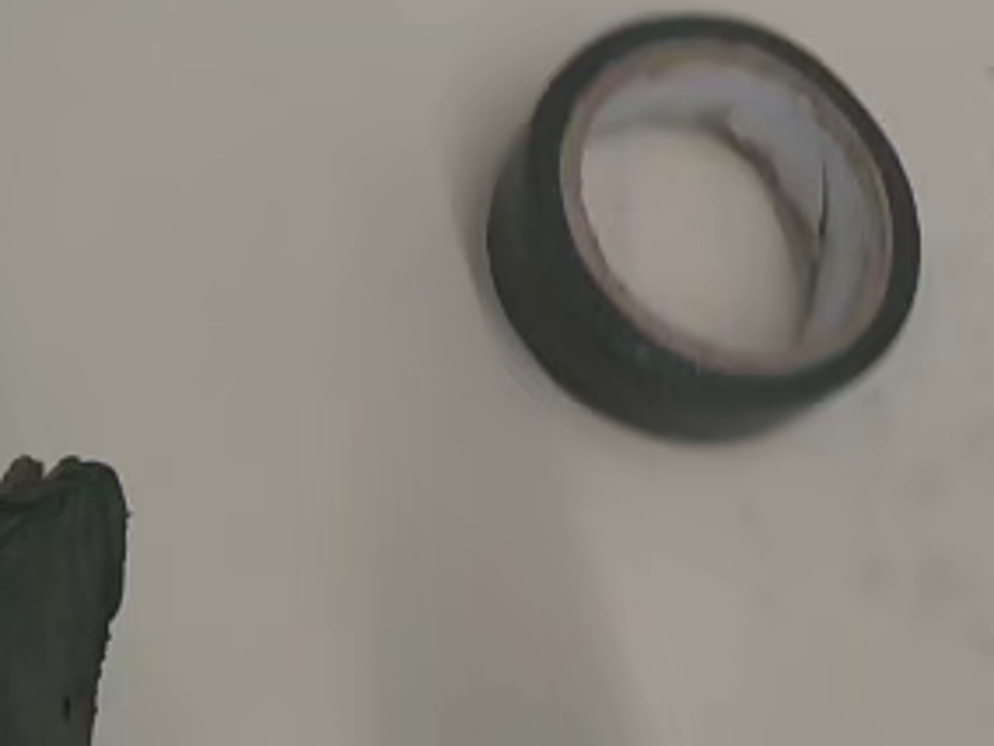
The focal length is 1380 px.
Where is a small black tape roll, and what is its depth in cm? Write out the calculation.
Position in the image: (621, 380)
Opposite edges: (551, 83), (848, 381)
Size in the image = √((848 − 551)² + (381 − 83)²) = 421 px
Physical size ≈ 4.7 cm
Distance = focal length × physical size / size in the image = 1380 × 4.7 / 421 = 15.4 cm
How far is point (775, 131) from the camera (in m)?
0.169
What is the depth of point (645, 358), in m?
0.147
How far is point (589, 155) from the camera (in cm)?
16.1
